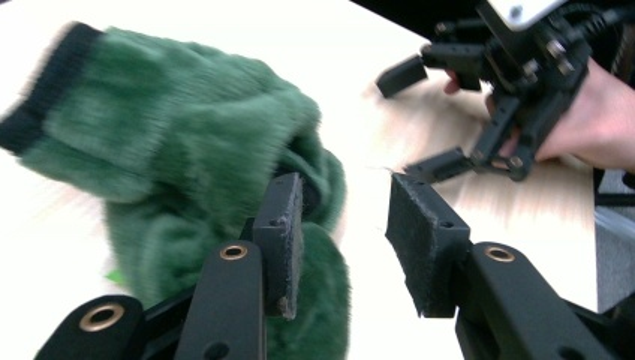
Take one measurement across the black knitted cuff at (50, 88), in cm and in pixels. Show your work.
Actual size ≈ 5.9 cm
Edges: (7, 149), (93, 30)
Size in pixels = √((93 − 7)² + (149 − 30)²) = 147 px
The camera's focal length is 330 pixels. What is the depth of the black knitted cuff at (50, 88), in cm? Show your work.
Depth = focal length × actual size / size in pixels = 330 × 5.9 / 147 = 13.2 cm
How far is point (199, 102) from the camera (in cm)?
14.0
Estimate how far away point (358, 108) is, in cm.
27.7
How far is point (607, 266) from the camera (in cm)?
113.0
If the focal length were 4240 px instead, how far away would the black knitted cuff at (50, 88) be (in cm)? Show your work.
Depth = focal length × actual size / size in pixels = 4240 × 5.9 / 147 = 170.2 cm
